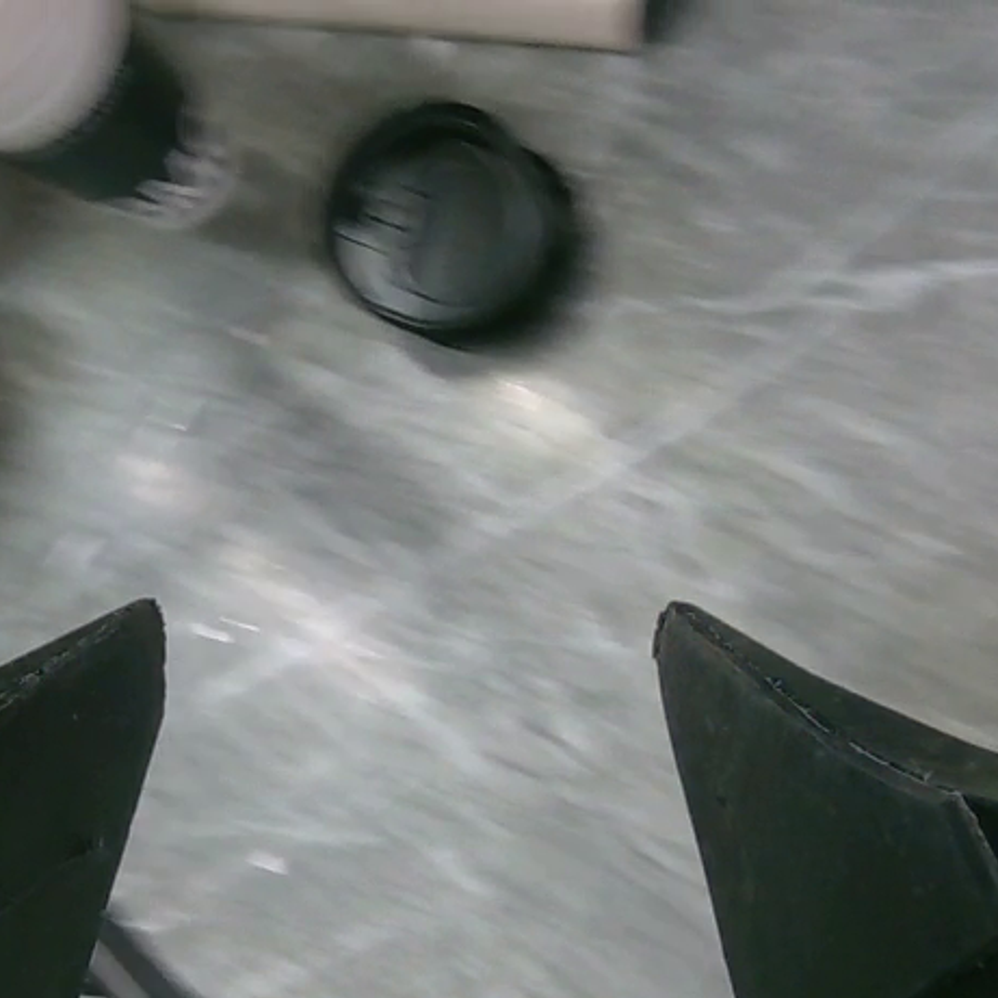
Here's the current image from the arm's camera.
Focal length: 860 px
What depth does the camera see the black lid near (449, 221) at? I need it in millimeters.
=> It's about 350 mm away.
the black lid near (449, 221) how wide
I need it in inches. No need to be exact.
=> About 4 in, judging by the image.
